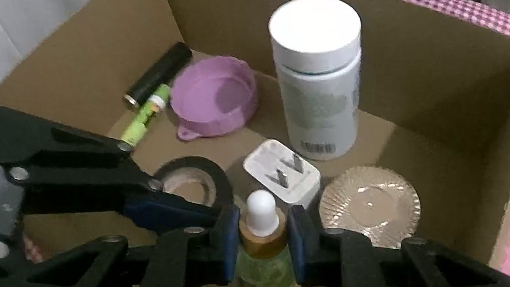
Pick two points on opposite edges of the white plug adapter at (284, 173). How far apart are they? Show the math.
Real span ≈ 4.8 cm
Edges: (252, 150), (314, 196)
Apparent span = √((314 − 252)² + (196 − 150)²) = 77 px
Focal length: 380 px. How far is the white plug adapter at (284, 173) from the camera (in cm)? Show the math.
Distance from the camera = focal length × real span ÷ apparent span = 380 × 4.8 ÷ 77 = 23.7 cm
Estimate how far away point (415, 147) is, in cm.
27.3
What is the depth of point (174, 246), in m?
0.09
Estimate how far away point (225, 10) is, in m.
0.31
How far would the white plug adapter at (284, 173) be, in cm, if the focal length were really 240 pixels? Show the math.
Distance from the camera = focal length × real span ÷ apparent span = 240 × 4.8 ÷ 77 = 15.0 cm
